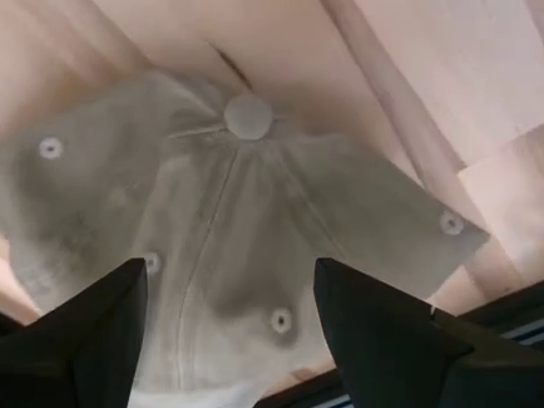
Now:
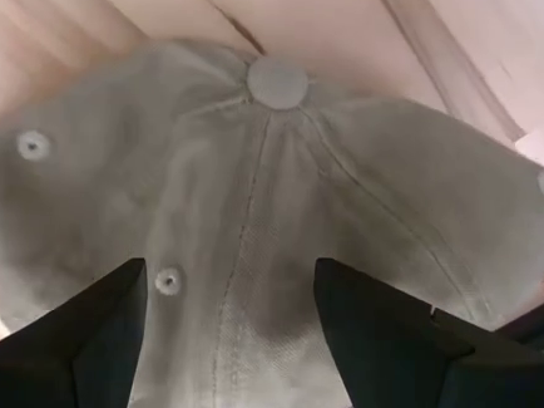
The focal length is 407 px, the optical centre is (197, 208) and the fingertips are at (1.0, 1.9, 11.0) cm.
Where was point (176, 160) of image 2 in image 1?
[162, 169]
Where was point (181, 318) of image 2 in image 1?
[157, 291]
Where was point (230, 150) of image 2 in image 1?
[205, 167]
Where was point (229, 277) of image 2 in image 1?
[194, 266]
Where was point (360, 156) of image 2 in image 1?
[309, 182]
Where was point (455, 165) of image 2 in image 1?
[381, 197]
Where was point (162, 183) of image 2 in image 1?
[151, 185]
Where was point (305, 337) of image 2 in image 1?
[249, 317]
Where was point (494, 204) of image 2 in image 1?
[404, 231]
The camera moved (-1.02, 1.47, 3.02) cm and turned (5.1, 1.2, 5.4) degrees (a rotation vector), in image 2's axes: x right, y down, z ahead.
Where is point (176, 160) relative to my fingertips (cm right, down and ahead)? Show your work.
Same point in image 1: (162, 169)
Lens distortion: small
With the camera's turn undone = (162, 169) rotated by (-5.1, -1.2, -5.4) degrees = (152, 209)
Parallax in y = 209 - 160 = 49 px
Pixels from centre = 209 - 208 = 1 px
Depth = (focal length · move down - pixels from centre · move ahead) / parallax = (407 · 1.47 - 1 · 3.02) / 49 = (598.29 - 3.02) / 49 = 595.27 / 49 = 12.1 cm
Right of the camera = (x - centre x) · depth / focal length = (176 - 197) · 12.1 / 407 = -0.6 cm
Down from the camera = (y - centre y) · depth / focal length = (160 - 208) · 12.1 / 407 = -1.4 cm
From the fingertips = (right, down, depth) - fingertips = (-0.6, -1.4, 12.1) - (1.0, 1.9, 11.0) = (-1.6, -3.3, 1.1) cm
Between the fingers? no
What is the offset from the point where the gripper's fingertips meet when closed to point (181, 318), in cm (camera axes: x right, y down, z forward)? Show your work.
Same point in image 1: (157, 291)
Lens distortion: small
With the camera's turn undone = (157, 291) rotated by (-5.1, -1.2, -5.4) degrees = (157, 334)
Parallax in x = 157 - 181 = -24 px
Pixels from centre = 157 - 197 = -40 px
Depth = (focal length · move right - pixels from centre · move ahead) / parallax = (407 · (-1.02) - (-40) · 3.02) / (-24) = (-415.14 - (-120.8)) / (-24) = -294.34 / (-24) = 12.3 cm
Right of the camera = (x - centre x) · depth / focal length = (181 - 197) · 12.3 / 407 = -0.5 cm
Down from the camera = (y - centre y) · depth / focal length = (318 - 208) · 12.3 / 407 = 3.3 cm
From the fingertips = (right, down, depth) - fingertips = (-0.5, 3.3, 12.3) - (1.0, 1.9, 11.0) = (-1.5, 1.4, 1.3) cm
Between the fingers? maybe
